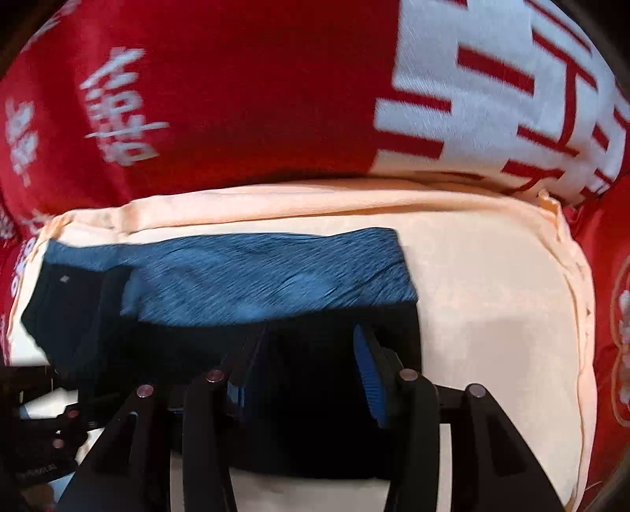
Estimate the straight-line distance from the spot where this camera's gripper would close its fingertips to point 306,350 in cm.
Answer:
1.0

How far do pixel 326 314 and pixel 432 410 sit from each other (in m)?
0.083

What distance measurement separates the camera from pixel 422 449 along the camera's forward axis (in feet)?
0.148

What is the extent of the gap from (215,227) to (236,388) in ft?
0.465

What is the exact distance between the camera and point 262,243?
161 millimetres

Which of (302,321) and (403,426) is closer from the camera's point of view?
(403,426)

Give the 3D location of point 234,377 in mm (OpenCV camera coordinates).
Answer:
(-27, 40, 79)

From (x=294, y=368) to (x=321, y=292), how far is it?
0.045 meters

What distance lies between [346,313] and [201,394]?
8.7 centimetres

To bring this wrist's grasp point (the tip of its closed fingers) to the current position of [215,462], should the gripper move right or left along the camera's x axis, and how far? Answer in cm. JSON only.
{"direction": "left", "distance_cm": 2.4}

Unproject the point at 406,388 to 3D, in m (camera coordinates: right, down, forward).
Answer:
(0.034, 0.042, 0.072)

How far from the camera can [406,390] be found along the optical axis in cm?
7.2

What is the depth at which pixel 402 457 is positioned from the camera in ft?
0.148

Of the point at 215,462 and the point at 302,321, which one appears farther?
the point at 302,321

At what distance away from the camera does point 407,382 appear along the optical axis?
0.240ft

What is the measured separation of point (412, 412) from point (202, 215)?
0.629 feet

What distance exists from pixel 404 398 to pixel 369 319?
0.061m

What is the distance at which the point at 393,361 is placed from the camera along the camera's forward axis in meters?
0.090

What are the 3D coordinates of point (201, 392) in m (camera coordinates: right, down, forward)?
(-0.036, 0.042, 0.068)

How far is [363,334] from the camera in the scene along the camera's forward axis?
109 millimetres

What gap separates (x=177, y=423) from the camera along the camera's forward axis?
64 mm

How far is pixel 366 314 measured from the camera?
0.129m

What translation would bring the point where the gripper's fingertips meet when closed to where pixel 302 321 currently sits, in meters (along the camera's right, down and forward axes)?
(-0.005, -0.006, 0.006)
